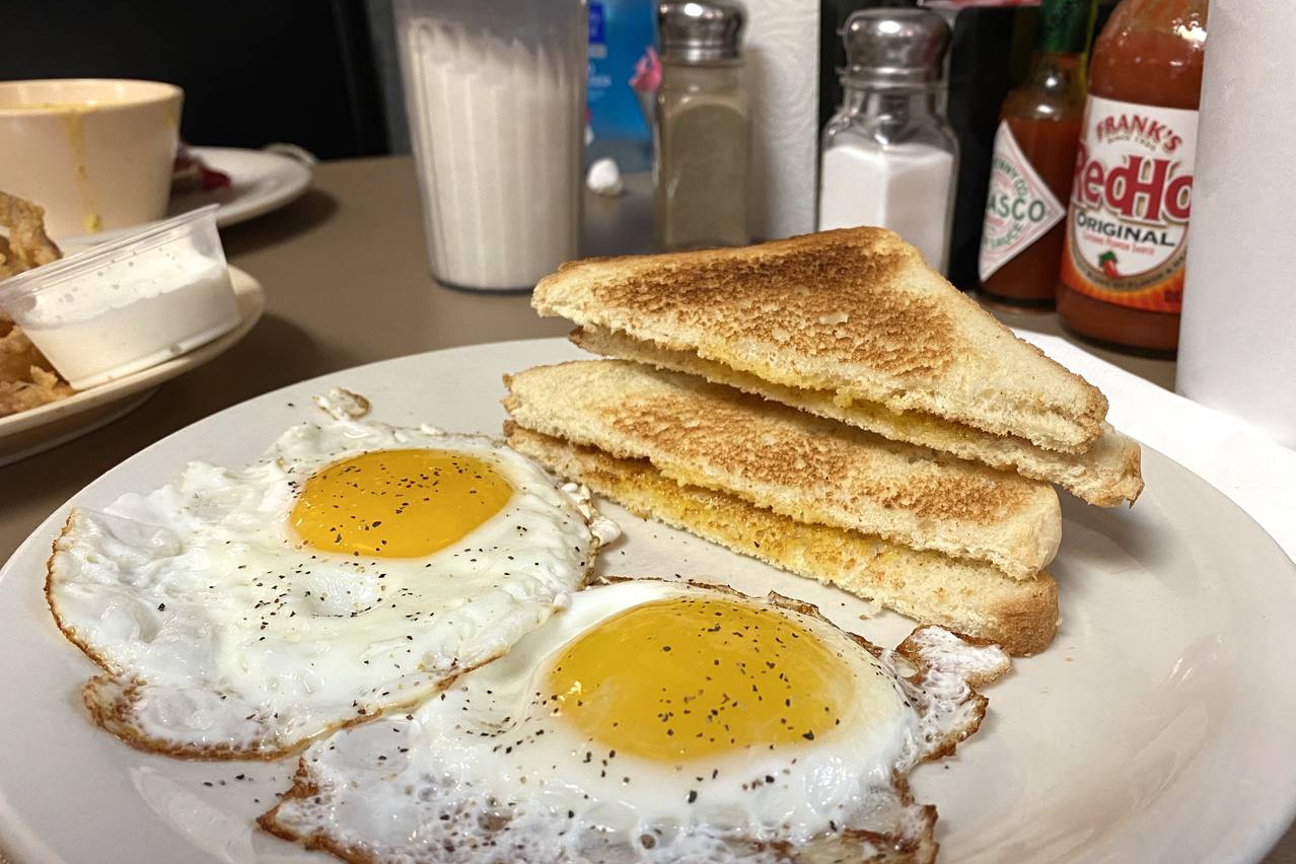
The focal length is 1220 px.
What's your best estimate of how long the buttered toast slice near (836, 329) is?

I make the buttered toast slice near (836, 329) about 13.1 centimeters.

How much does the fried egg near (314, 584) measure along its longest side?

close to 10.3 centimeters

